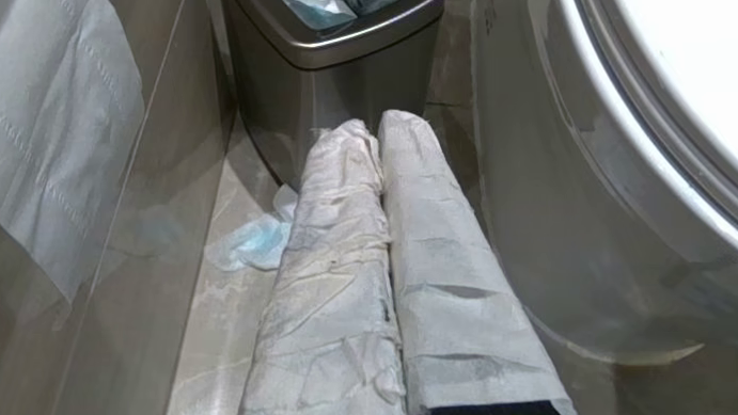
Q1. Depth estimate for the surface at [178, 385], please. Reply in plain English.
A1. The depth of the surface at [178, 385] is 0.767 m.

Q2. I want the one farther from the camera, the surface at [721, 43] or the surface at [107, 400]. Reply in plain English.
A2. In this photo, of the surface at [721, 43] and the surface at [107, 400], the more distant one is the surface at [107, 400].

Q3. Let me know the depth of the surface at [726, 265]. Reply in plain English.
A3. The z-distance from the camera to the surface at [726, 265] is 0.404 m.

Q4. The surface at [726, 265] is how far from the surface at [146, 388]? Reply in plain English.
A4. Between the surface at [146, 388] and the surface at [726, 265], the distance is 0.519 m.

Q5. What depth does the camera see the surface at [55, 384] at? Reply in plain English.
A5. In this image, the depth of the surface at [55, 384] is roughly 0.466 m.

